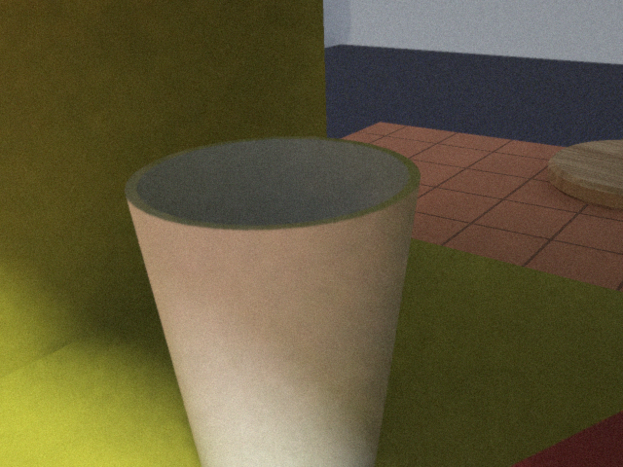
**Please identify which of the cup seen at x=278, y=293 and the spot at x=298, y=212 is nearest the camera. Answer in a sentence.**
Of the cup seen at x=278, y=293 and the spot at x=298, y=212, the one in front from the camera's view is the cup seen at x=278, y=293.

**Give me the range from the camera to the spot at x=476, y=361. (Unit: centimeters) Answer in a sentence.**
Seen from the camera, the spot at x=476, y=361 lies at a depth of 28.5 centimetres.

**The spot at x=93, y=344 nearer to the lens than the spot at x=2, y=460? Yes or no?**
no

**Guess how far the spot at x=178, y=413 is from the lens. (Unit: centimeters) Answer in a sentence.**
The estimated depth of the spot at x=178, y=413 from the camera is 26.1 centimetres.

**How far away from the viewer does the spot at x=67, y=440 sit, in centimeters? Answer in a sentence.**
From the lens, the spot at x=67, y=440 is about 24.9 centimetres away.

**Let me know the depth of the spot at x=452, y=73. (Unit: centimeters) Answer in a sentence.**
The range from the camera to the spot at x=452, y=73 is 444.0 centimetres.

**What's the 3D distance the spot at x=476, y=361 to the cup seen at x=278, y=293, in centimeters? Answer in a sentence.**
Going straight from the spot at x=476, y=361 to the cup seen at x=278, y=293 covers 13.3 centimetres.

